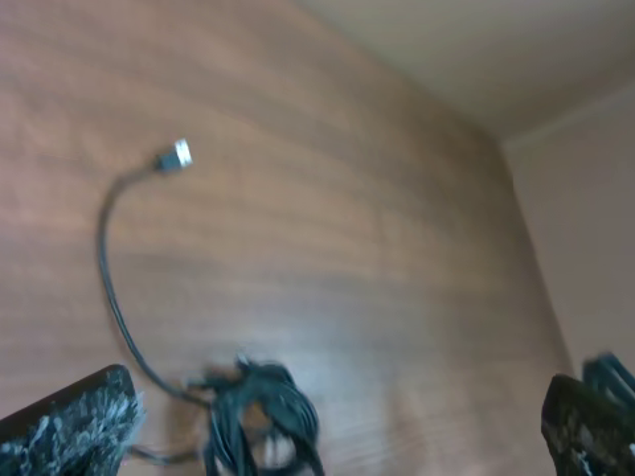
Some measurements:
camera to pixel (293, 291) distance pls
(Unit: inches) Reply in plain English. The depth at pixel (293, 291) is 15.8 inches.
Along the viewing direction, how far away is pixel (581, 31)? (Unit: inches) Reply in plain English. The distance from the camera to pixel (581, 31) comes out to 27.7 inches.
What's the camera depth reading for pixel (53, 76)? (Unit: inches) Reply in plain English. The range from the camera to pixel (53, 76) is 12.4 inches.
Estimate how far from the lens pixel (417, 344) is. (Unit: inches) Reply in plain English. Relative to the camera, pixel (417, 344) sits at a depth of 20.0 inches.
